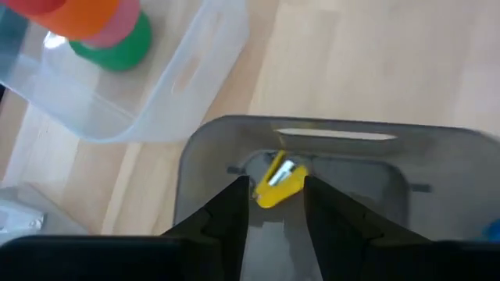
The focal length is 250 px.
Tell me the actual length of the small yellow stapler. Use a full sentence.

In the real world, the longest dimension of the small yellow stapler is about 0.037 meters.

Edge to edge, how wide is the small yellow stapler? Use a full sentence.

The small yellow stapler is approximately 0.024 meters in width.

